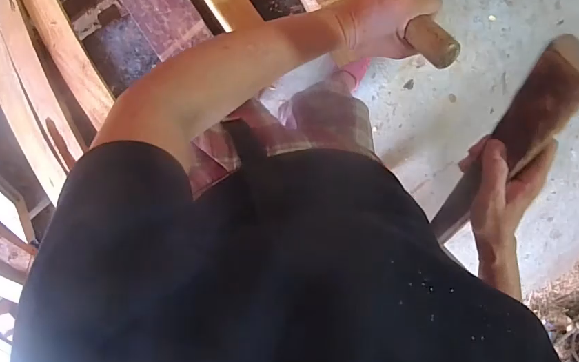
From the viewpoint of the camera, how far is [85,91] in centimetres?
50.4

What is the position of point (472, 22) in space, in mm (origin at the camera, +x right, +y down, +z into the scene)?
(589, -512, 1218)

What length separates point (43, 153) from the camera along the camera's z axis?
527 millimetres

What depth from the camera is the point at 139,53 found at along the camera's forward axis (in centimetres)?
50.8

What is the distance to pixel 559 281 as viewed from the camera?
1.875 m

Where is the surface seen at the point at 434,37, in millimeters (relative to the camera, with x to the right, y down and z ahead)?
(133, -132, 360)

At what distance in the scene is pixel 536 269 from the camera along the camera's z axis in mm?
1803

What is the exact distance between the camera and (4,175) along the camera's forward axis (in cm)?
53.6

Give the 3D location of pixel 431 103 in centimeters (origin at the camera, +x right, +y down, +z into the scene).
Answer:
(46.3, -25.2, 132.0)

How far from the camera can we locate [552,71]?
0.251 m

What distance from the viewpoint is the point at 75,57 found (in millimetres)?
491

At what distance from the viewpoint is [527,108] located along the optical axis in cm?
28.8
